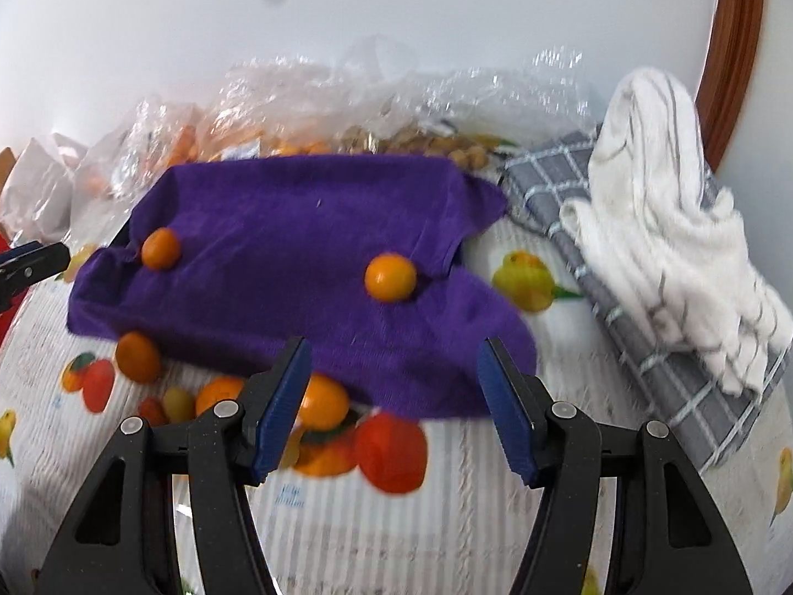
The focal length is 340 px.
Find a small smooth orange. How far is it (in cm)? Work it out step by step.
Location: (389, 280)
Opposite edges: (364, 277), (416, 277)
Apparent size = 416 - 364 = 52 px
Physical size ≈ 3.5 cm
Distance from the camera = focal length * physical size / apparent size = 340 * 3.5 / 52 = 22.9 cm
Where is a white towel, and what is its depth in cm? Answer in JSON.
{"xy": [673, 260], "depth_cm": 17.4}
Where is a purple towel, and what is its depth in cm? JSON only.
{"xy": [279, 238], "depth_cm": 28.8}
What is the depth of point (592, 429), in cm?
6.4
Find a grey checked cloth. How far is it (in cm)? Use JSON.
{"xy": [667, 389], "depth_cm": 15.0}
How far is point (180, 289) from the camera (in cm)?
24.9
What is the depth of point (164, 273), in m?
0.262
